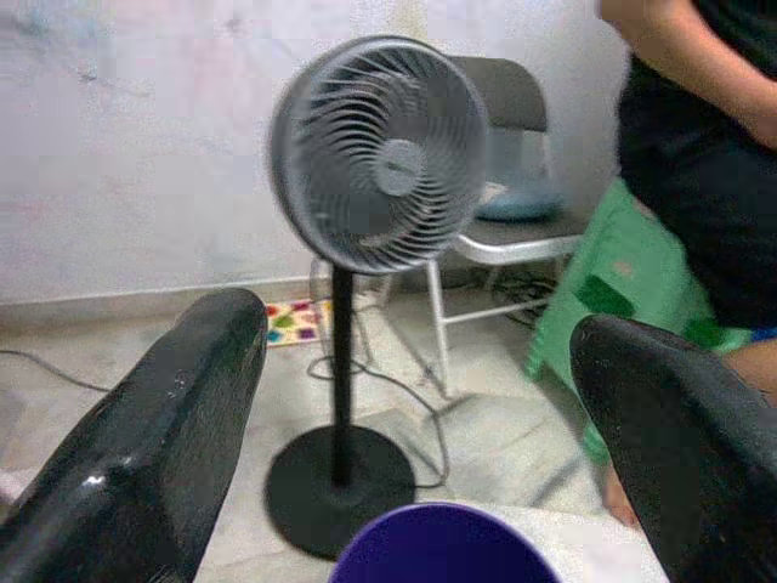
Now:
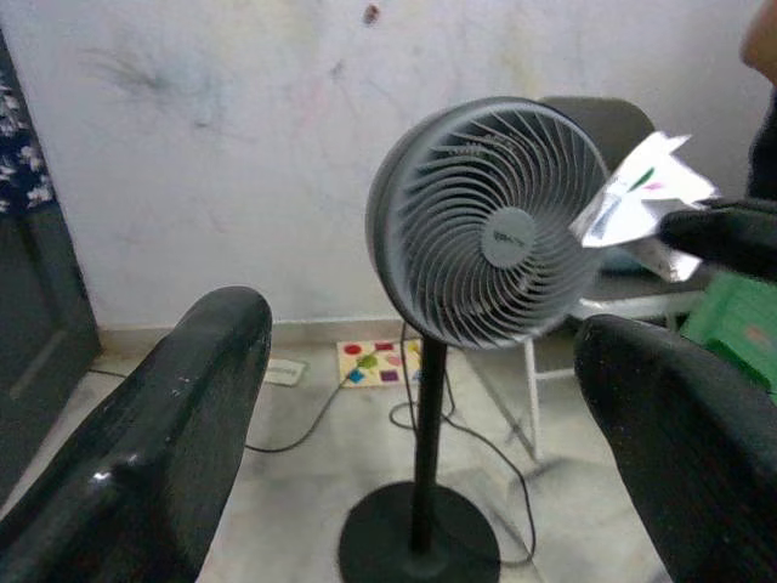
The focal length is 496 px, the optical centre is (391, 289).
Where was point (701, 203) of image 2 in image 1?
moved
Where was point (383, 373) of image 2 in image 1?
[299, 331]
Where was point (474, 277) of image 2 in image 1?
[371, 206]
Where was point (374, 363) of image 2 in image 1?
[291, 323]
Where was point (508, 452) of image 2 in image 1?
[421, 392]
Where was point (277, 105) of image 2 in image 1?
[171, 58]
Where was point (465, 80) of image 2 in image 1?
hidden
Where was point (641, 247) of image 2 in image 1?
moved
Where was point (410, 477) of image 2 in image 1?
[331, 422]
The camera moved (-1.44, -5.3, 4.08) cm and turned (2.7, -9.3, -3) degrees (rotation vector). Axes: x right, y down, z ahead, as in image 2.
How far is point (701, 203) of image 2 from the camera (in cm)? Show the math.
Same point in image 1: it moved, so can't triangulate
Depth by eye ≈ 24.5 cm
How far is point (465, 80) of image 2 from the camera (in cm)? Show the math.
Same point in image 1: hidden, so can't triangulate
Depth by eye ≈ 111.8 cm
